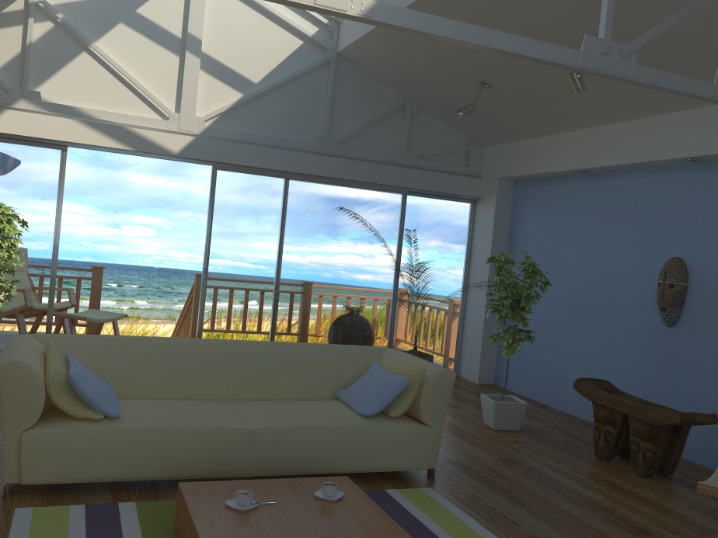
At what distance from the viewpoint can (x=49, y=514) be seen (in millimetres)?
3038

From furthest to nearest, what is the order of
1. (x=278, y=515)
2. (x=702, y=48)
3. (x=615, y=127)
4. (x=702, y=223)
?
(x=615, y=127) → (x=702, y=223) → (x=702, y=48) → (x=278, y=515)

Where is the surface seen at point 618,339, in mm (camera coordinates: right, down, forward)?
(2176, 591, 5792)

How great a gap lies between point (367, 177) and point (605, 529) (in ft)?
14.2

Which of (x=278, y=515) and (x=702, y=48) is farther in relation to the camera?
(x=702, y=48)

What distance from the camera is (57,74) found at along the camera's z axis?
598cm

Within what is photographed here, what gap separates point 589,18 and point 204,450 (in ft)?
11.8

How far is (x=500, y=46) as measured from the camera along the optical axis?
304 centimetres

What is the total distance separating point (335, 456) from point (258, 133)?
385 cm

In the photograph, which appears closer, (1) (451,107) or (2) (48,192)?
(2) (48,192)

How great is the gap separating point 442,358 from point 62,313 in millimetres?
3958

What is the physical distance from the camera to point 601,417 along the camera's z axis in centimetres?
489

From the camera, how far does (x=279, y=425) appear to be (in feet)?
12.0

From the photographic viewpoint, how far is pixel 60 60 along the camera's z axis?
19.6 ft

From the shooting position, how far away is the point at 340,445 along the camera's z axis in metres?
3.76

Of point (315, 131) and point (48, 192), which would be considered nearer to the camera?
point (48, 192)

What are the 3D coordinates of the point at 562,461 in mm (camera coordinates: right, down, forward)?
(1385, 1308, 4703)

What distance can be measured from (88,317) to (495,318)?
4.12 m

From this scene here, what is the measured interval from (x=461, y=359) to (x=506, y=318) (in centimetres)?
249

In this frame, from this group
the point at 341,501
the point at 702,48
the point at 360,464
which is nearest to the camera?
the point at 341,501

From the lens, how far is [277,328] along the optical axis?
270 inches

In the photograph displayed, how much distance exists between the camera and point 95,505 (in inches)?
125

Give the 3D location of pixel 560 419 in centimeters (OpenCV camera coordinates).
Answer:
(175, 131, 600)
